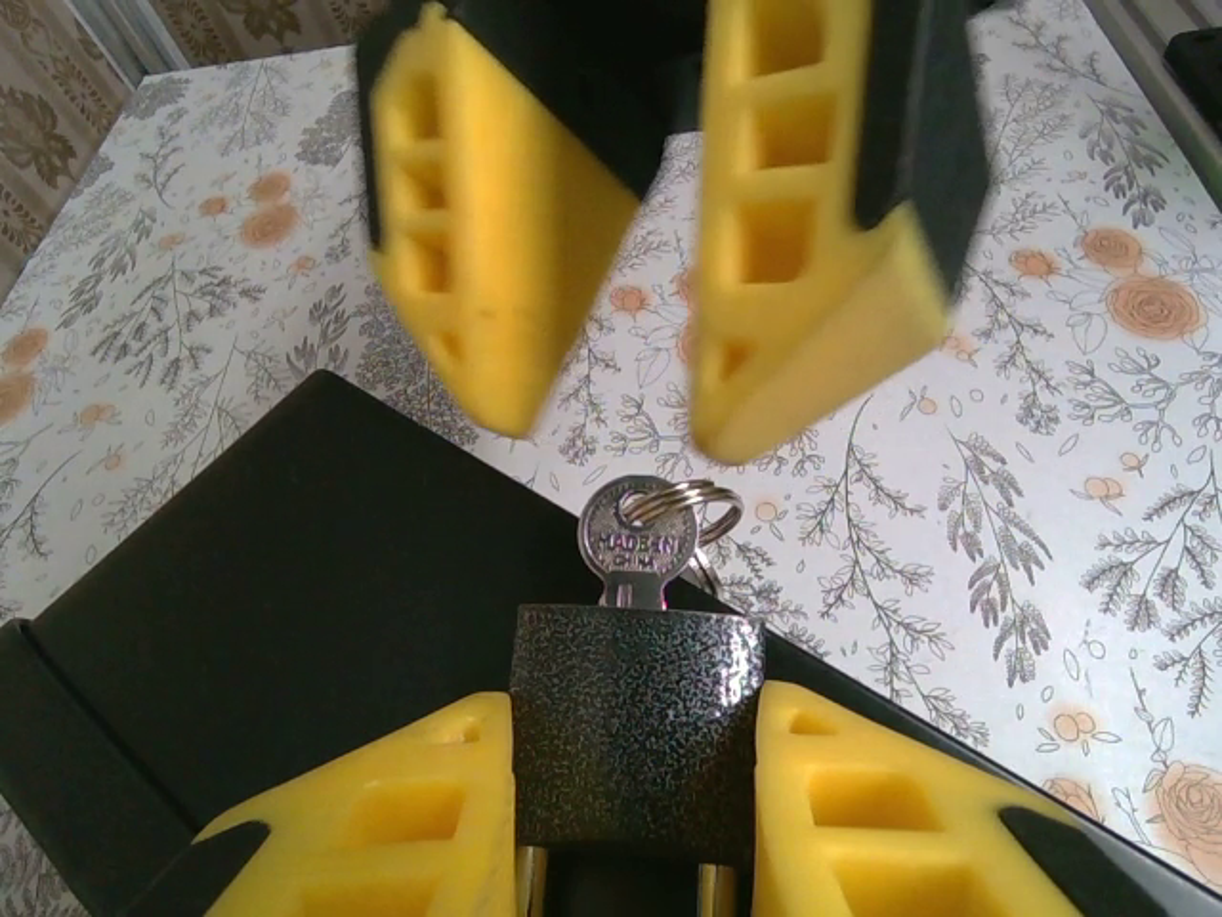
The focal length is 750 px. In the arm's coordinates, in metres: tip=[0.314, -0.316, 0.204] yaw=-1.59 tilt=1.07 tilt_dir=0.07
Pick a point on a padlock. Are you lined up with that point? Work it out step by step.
Padlock: at (634, 690)
Going straight down, the gripper lands at: (631, 732)
Offset right in the picture ≈ 0.002 m
Offset up in the picture ≈ 0.002 m
Picture right, in the arm's axes = (cos(yaw), sin(yaw)) = (cos(-1.59), sin(-1.59)) = (-0.019, -1.000)
Picture up, in the arm's axes = (-sin(yaw), cos(yaw)) = (1.000, -0.019)
Move = offset right × picture right + offset up × picture up = 0.002 × (-0.019, -1.000) + 0.002 × (1.000, -0.019) = (0.002, -0.002) m
Goal = tip + move = (0.314, -0.316) + (0.002, -0.002) = (0.316, -0.318) m
Distance to move = √(0.002² + (-0.002)²) = 0.003 m
Lined up (within 0.02 m)? 0.003 < 0.02, so yes
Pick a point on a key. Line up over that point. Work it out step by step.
Key: at (640, 537)
Going straight down, the gripper lands at: (631, 732)
Offset right in the picture ≈ 0.003 m
Offset up in the picture ≈ 0.024 m
Picture right, in the arm's axes = (cos(yaw), sin(yaw)) = (cos(-1.59), sin(-1.59)) = (-0.019, -1.000)
Picture up, in the arm's axes = (-sin(yaw), cos(yaw)) = (1.000, -0.019)
Move = offset right × picture right + offset up × picture up = 0.003 × (-0.019, -1.000) + 0.024 × (1.000, -0.019) = (0.024, -0.003) m
Goal = tip + move = (0.314, -0.316) + (0.024, -0.003) = (0.338, -0.319) m
Distance to move = √(0.024² + (-0.003)²) = 0.024 m
Lined up already (within 0.02 m)? 0.024 ≥ 0.02, so no
